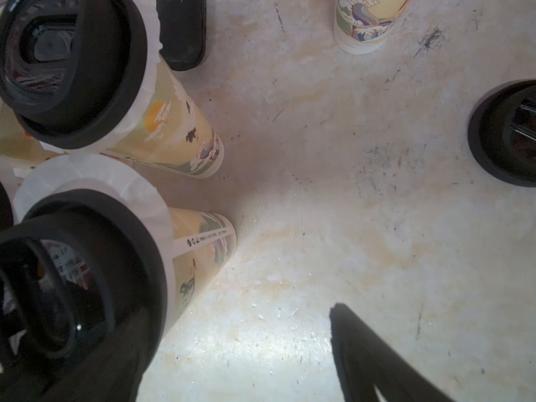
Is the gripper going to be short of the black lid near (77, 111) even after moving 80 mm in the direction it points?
no

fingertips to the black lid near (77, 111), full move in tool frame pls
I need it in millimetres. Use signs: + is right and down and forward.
(-81, -74, 56)

